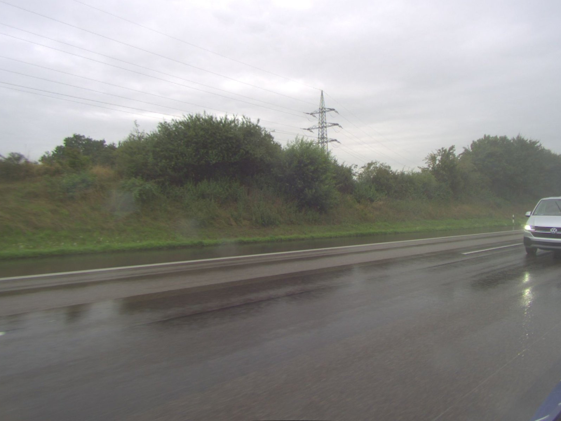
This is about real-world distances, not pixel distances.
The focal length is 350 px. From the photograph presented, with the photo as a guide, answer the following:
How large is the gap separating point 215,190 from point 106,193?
5.71 meters

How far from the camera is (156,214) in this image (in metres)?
17.1

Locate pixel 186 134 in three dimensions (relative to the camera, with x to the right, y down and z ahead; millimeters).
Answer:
(-5604, -4388, 20974)

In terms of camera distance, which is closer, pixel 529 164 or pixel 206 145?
pixel 206 145

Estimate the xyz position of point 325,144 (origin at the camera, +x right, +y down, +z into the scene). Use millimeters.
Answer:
(3423, -4804, 25955)

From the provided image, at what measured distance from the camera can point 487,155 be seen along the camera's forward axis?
50012 millimetres

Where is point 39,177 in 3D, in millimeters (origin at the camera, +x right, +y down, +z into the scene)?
(-11405, -1496, 16945)

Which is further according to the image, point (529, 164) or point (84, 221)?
point (529, 164)

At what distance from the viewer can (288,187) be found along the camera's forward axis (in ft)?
77.5

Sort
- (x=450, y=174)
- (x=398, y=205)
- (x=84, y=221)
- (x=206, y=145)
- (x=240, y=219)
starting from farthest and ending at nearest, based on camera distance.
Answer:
(x=450, y=174), (x=398, y=205), (x=206, y=145), (x=240, y=219), (x=84, y=221)

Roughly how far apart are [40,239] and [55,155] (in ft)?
20.2

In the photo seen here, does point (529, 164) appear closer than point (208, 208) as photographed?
No

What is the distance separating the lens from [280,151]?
26.4 metres

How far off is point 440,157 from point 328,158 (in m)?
23.1

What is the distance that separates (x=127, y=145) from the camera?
19480 millimetres

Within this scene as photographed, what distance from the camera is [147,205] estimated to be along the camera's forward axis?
1771 centimetres

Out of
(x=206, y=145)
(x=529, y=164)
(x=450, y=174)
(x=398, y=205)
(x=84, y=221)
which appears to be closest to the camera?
(x=84, y=221)

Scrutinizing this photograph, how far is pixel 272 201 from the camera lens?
2194 centimetres

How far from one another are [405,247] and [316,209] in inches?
414

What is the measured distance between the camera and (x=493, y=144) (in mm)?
50942

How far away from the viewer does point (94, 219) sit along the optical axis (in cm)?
1512

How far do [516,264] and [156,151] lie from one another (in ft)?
59.2

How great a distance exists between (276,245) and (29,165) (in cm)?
1277
